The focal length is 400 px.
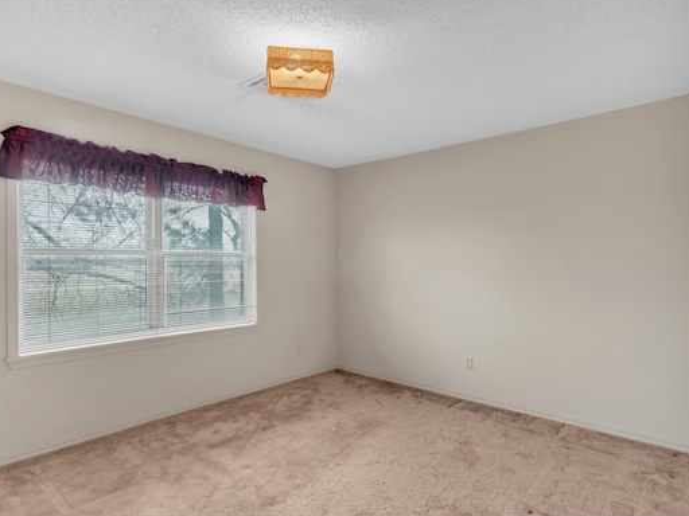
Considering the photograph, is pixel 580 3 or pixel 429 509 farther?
pixel 429 509

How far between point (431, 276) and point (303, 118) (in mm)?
1964

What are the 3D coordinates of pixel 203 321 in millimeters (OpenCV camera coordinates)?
(-1304, 590, 3637)

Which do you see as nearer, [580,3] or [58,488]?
[580,3]

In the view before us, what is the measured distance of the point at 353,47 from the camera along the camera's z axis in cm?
211

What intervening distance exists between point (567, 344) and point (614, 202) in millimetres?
1148

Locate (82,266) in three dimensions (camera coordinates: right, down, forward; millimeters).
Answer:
(-1929, 64, 2865)

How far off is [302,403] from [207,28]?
9.93 feet

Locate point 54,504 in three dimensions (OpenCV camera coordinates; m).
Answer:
(-1.57, 1.34, 2.11)

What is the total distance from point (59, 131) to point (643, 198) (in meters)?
4.14

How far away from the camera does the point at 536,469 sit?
100 inches

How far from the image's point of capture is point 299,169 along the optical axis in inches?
175

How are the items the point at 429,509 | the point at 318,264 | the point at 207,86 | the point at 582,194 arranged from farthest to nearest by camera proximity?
1. the point at 318,264
2. the point at 582,194
3. the point at 207,86
4. the point at 429,509

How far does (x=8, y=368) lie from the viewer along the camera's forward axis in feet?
8.19

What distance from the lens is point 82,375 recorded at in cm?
282

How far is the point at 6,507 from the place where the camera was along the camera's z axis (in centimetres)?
207

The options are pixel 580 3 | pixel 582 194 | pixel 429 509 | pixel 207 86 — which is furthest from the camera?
pixel 582 194

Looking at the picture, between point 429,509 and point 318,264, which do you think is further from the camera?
point 318,264

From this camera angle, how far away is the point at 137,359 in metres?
3.12

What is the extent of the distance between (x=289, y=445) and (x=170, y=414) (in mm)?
1172

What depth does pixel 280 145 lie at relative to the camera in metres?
3.90

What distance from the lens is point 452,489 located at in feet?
7.63

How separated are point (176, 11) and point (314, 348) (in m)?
3.57
